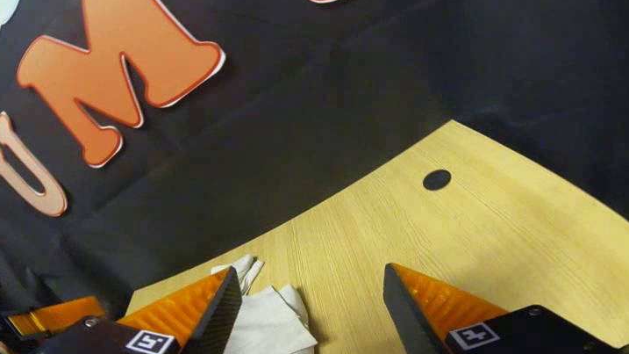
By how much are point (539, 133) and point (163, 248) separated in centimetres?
90.1

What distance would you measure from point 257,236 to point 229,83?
0.395 meters

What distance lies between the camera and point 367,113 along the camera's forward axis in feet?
1.655

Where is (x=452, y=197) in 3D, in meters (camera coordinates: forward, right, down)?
(0.411, 0.220, 0.041)

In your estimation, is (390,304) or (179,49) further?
(179,49)

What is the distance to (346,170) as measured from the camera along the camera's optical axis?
0.573 metres

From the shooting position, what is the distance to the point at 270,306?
1.267 ft

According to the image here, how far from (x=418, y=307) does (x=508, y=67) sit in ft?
1.864

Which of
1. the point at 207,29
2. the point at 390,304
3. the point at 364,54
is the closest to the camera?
the point at 390,304

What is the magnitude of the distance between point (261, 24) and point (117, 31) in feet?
0.776

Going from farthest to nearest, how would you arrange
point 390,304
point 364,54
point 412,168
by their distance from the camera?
point 412,168 > point 364,54 > point 390,304

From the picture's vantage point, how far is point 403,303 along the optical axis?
10.9cm

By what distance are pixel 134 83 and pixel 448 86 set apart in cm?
59.2

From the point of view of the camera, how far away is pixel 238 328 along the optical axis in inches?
14.57

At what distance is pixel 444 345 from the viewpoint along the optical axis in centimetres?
7.1

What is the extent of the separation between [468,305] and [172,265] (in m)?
0.733

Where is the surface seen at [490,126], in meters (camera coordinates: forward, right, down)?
(0.525, 0.394, -0.117)

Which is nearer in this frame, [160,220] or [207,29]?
[207,29]

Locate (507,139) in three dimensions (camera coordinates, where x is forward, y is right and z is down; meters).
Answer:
(0.504, 0.425, -0.081)

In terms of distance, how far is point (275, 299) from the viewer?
39.2 centimetres

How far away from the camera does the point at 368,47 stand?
0.425 meters

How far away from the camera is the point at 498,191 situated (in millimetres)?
360

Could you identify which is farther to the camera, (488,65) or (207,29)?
(488,65)
